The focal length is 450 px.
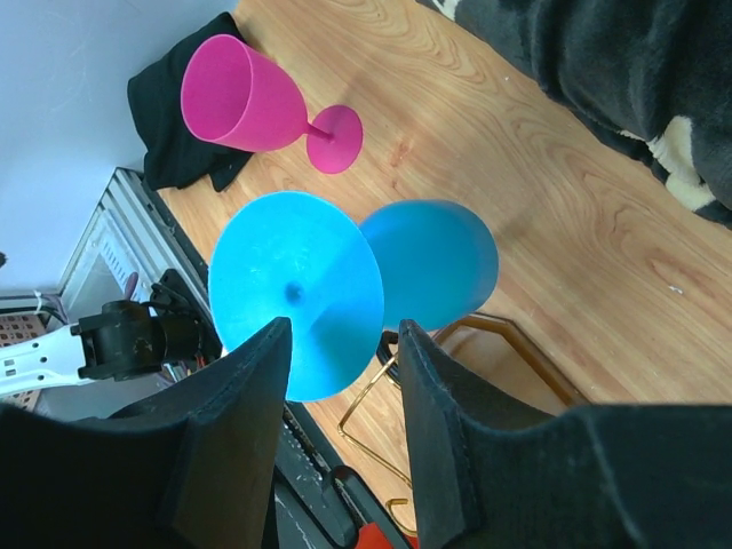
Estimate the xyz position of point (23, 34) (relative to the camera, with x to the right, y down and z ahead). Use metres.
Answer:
(-0.387, -0.270, 0.504)

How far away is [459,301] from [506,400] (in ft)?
0.509

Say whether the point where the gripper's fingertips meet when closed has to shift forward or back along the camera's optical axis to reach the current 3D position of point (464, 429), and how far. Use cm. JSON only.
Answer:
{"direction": "back", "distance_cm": 8.6}

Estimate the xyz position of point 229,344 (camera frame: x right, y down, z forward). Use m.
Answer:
(-0.050, 0.028, 0.168)

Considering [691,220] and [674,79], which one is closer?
[674,79]

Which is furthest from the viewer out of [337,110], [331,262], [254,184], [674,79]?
[254,184]

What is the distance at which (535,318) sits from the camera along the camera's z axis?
384 millimetres

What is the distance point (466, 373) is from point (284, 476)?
50.3 centimetres

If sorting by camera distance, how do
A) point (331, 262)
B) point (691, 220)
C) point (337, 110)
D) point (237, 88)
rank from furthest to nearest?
point (337, 110) → point (237, 88) → point (691, 220) → point (331, 262)

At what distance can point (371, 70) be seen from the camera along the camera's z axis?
0.466 meters

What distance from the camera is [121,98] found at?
24.77 inches

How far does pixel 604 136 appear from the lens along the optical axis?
33.2 cm

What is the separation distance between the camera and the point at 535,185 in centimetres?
38.3

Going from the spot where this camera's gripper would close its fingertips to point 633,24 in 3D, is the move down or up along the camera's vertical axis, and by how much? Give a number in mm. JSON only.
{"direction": "up", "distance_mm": 120}

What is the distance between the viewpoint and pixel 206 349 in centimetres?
58.7

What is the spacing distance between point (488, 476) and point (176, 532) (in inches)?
1.77

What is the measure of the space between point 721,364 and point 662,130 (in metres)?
0.199

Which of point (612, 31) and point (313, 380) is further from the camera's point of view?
point (612, 31)

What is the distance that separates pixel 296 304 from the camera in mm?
159

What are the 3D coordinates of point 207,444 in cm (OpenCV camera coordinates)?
(-2.4, 2.6, 6.7)

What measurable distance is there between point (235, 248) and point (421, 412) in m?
0.103

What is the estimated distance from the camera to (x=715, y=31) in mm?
159

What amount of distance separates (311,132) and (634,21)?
0.322 meters

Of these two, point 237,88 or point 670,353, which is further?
point 237,88

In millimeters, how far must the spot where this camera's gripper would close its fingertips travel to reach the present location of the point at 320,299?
14

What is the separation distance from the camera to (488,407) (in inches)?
3.00

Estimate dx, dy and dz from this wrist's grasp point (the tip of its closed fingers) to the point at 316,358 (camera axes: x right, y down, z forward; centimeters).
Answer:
(-1.0, 1.1, 0.5)
